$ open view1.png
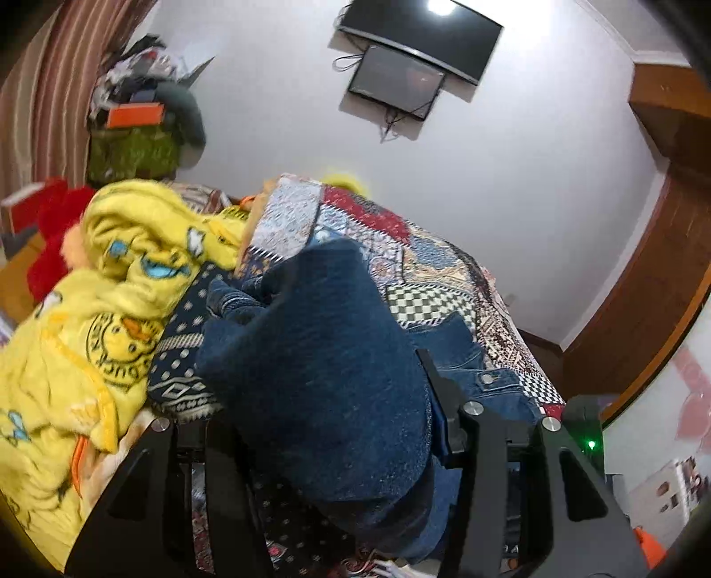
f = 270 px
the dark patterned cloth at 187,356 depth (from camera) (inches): 9.5
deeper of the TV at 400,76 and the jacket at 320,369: TV
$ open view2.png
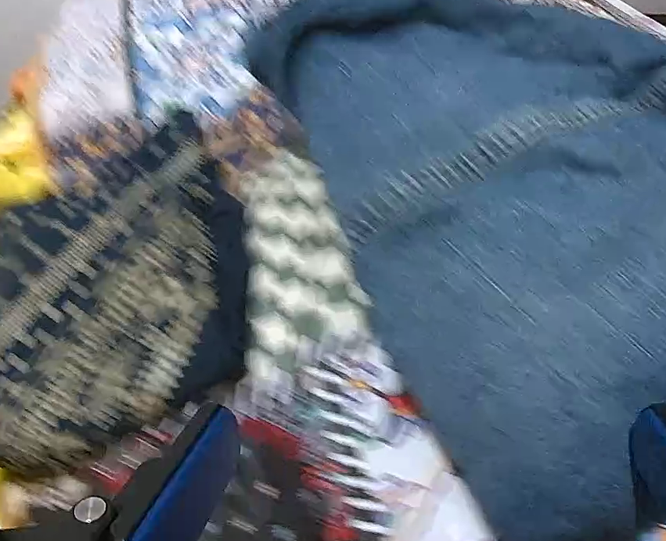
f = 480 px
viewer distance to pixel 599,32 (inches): 7.5
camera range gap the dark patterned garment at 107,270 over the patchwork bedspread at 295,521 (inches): 4.4
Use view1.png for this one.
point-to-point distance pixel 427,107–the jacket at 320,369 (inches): 52.4
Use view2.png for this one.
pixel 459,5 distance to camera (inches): 8.2
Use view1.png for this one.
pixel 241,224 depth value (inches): 17.7
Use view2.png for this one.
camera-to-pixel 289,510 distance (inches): 7.3
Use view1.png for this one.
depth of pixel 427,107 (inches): 40.7
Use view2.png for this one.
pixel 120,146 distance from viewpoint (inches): 16.8
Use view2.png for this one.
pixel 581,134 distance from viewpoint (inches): 6.5
